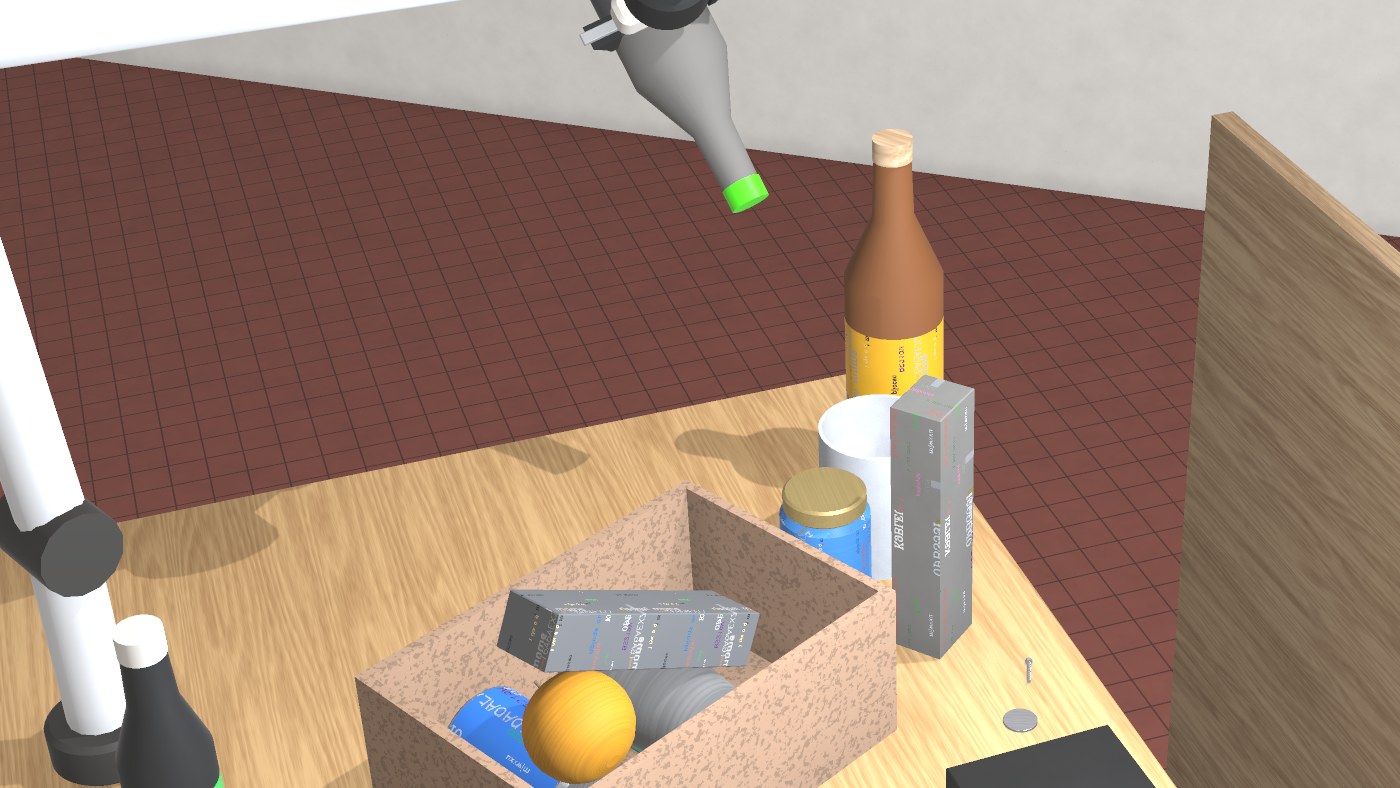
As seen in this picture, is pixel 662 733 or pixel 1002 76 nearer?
pixel 662 733

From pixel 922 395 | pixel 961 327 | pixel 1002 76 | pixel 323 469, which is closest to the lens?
pixel 922 395

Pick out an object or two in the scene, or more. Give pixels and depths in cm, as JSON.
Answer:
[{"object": "box", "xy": [626, 629], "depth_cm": 149.2}, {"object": "coin", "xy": [1020, 720], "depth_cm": 163.8}]

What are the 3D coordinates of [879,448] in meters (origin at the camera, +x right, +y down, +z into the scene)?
(0.139, 0.042, 1.827)

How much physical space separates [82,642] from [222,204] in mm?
2574

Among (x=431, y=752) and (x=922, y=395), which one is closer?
(x=431, y=752)

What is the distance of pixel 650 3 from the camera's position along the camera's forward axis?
5.334 feet

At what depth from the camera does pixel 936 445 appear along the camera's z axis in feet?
5.265

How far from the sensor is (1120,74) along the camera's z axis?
3.807 metres

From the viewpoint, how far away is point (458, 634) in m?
1.573

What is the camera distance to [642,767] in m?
1.444

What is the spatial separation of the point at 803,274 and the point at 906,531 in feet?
6.965

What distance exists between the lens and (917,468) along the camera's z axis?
162.5cm

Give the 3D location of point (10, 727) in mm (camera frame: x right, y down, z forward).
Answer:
(-493, 238, 1691)

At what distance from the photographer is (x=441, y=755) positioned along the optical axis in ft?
4.866

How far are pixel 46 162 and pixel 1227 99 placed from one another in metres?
2.074

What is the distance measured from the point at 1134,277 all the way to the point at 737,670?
84.20 inches

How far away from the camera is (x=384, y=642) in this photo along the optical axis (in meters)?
1.753
